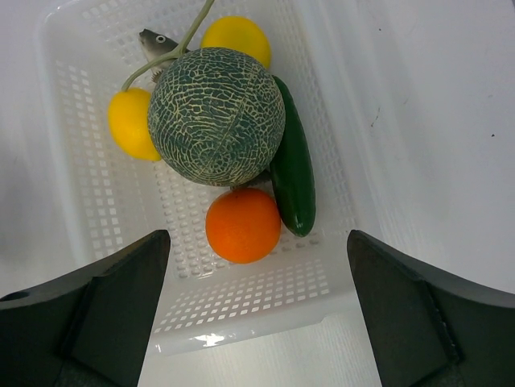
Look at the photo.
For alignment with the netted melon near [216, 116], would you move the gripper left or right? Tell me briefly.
The netted melon near [216, 116] lies to the gripper's left.
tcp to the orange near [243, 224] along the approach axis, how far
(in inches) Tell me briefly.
The along-axis distance from the fingertips to the orange near [243, 224] works out to 3.3 inches.
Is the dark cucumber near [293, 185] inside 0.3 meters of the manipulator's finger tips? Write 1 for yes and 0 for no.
1
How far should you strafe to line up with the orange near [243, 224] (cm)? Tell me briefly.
Measured left/right from the fingertips, the orange near [243, 224] sits 1.4 centimeters to the left.
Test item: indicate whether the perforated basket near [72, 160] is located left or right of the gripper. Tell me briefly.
Relative to the end effector, the perforated basket near [72, 160] falls on the left.
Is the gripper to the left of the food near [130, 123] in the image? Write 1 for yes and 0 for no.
0
